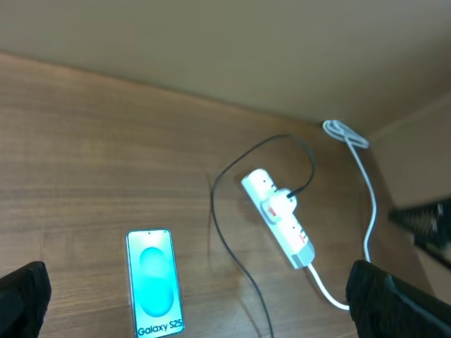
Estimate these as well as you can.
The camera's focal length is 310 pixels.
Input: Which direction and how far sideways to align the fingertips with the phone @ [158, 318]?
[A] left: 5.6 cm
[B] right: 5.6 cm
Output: [A]
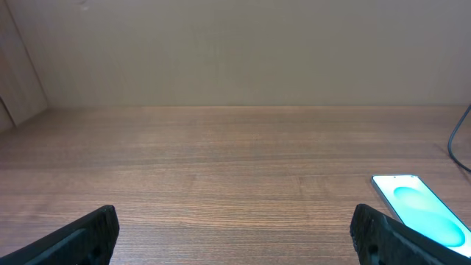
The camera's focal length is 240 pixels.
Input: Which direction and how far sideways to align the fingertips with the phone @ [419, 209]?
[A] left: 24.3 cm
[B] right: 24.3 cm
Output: [B]
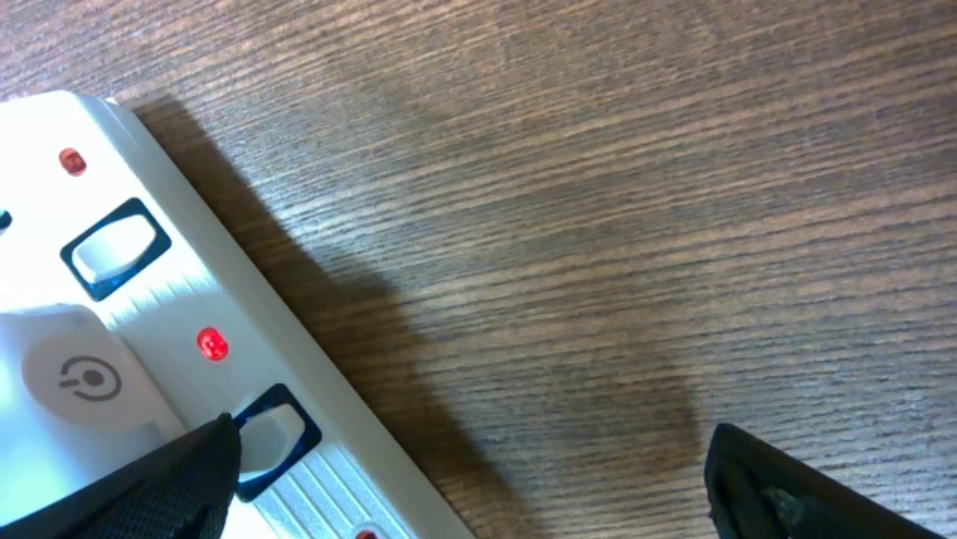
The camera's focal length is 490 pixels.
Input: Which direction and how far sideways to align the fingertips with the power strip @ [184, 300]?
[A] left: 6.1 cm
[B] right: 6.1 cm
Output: [A]
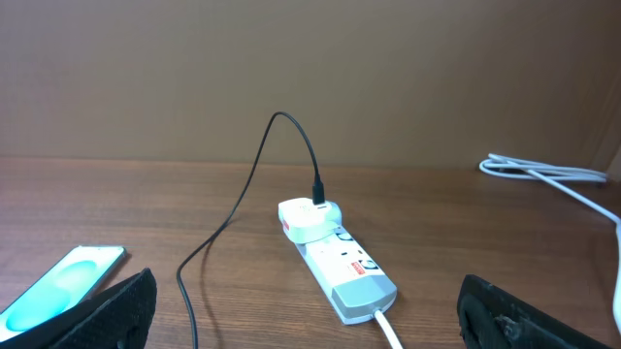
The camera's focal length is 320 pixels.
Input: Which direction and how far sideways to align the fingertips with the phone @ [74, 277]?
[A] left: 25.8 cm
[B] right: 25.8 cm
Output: [A]
